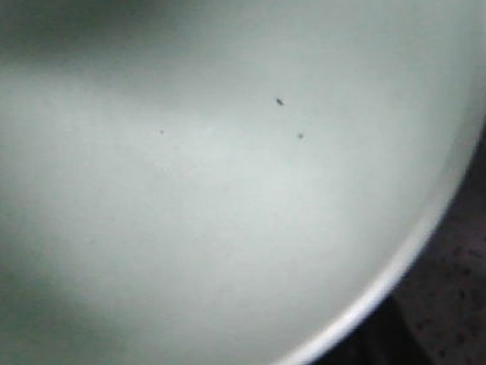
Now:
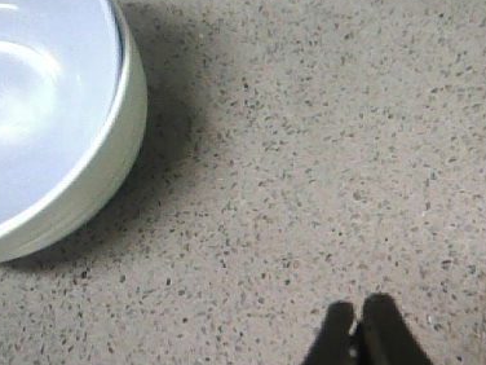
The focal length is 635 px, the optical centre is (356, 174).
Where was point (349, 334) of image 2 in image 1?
on the gripper
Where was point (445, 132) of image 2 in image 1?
out of view
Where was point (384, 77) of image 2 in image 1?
out of view
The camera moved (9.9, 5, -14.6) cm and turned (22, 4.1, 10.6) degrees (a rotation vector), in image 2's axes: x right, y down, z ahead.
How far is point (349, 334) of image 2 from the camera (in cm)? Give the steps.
Same point in image 1: it moves with the camera, so can't triangulate
Depth by eye ≈ 9.7 cm
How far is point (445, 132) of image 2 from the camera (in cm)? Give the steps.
Same point in image 1: out of view, so can't triangulate
Depth by eye ≈ 26.9 cm
